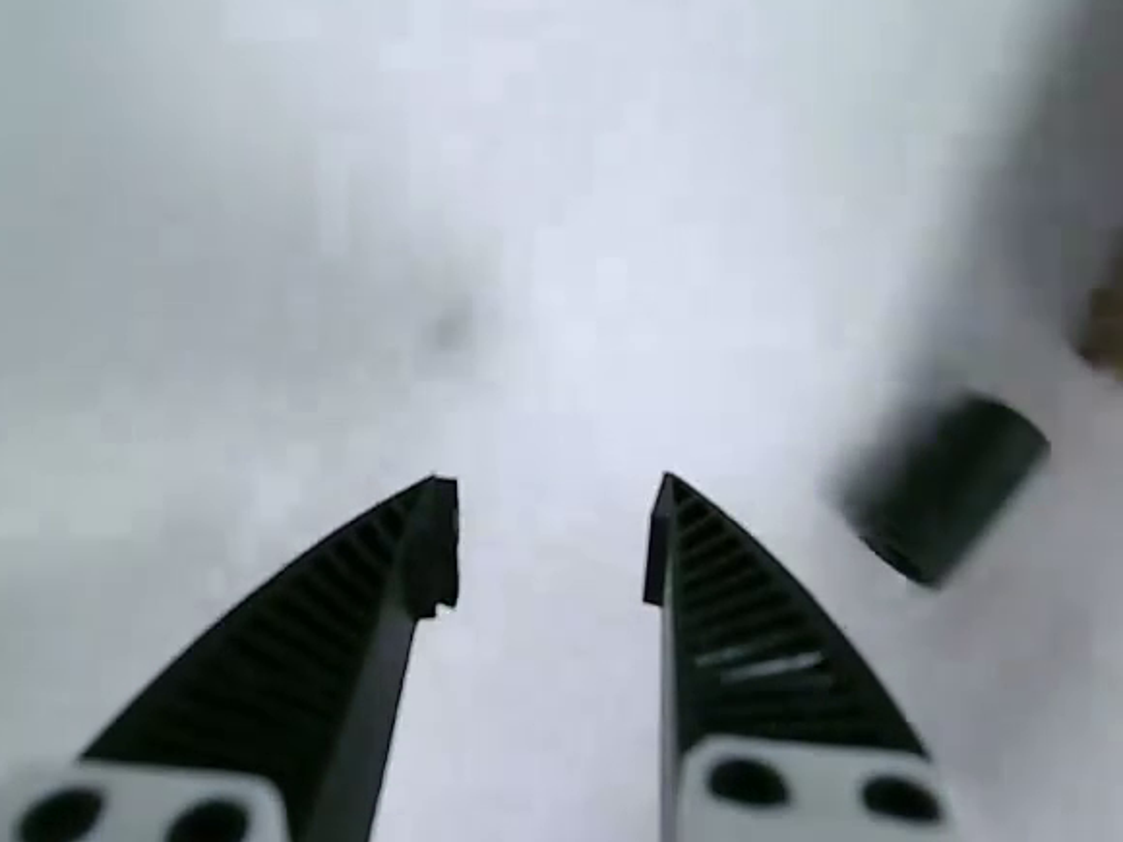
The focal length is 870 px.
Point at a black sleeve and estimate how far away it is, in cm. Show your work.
Location: (947, 486)
Edge pixels: (883, 559), (1009, 408)
Span in the image = sqrt((1009 - 883)^2 + (559 - 408)^2) = 197 px
Actual span ≈ 3.9 cm
Distance = focal length * actual span / span in the image = 870 * 3.9 / 197 = 17.2 cm
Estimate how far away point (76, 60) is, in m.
0.168
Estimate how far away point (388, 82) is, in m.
0.173
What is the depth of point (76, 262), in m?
0.165
